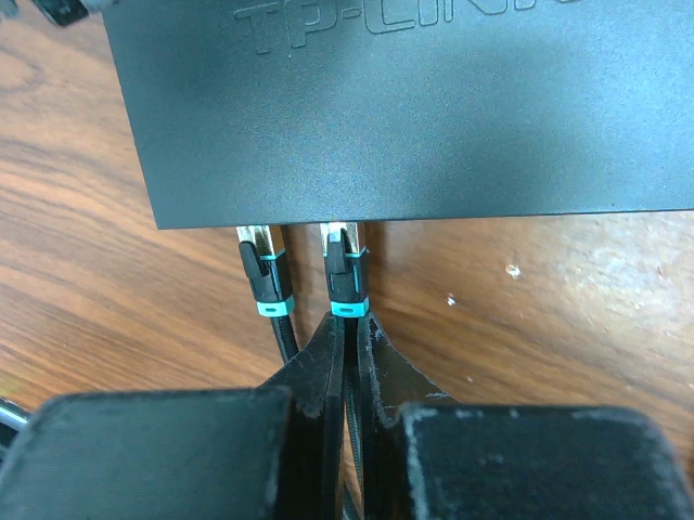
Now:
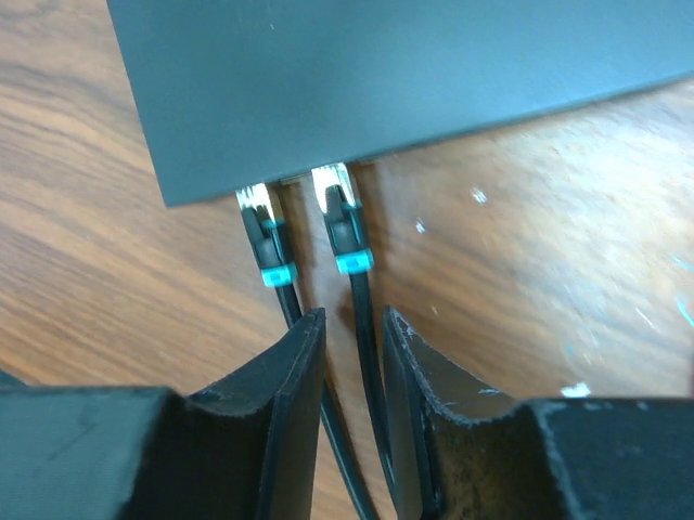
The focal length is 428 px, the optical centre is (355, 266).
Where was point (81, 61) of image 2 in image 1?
[78, 136]
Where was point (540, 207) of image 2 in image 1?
[582, 282]
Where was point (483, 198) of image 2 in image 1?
[516, 272]
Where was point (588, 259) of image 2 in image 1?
[634, 333]
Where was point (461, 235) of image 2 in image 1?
[496, 309]
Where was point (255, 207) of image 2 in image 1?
moved
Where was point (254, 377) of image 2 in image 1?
on the gripper
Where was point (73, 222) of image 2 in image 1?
[94, 293]
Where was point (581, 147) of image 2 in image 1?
[628, 222]
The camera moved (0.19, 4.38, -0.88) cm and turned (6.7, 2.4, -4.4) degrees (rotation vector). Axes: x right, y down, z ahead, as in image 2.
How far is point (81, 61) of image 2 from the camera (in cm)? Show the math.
Match in image 1: (78, 136)
Lens distortion: small
Corrected for the turn = (78, 136) rotated by (-6.7, -2.4, 4.4) degrees = (70, 165)
Parallax in y = 165 - 61 = 104 px
Pixels from centre = 165 - 266 = -101 px
Depth = (focal length * move down - pixels from centre * move ahead) / parallax = (428 * 4.38 - (-101) * (-0.88)) / 104 = (1874.64 - 88.88) / 104 = 1785.76 / 104 = 17.2 cm
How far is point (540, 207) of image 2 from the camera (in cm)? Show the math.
Match in image 1: (582, 282)
Lens distortion: small
Corrected for the turn = (582, 282) rotated by (-6.7, -2.4, 4.4) degrees = (559, 348)
Parallax in y = 348 - 207 = 141 px
Pixels from centre = 348 - 266 = 82 px
Depth = (focal length * move down - pixels from centre * move ahead) / parallax = (428 * 4.38 - 82 * (-0.88)) / 141 = (1874.64 - (-72.16)) / 141 = 1946.8 / 141 = 13.8 cm
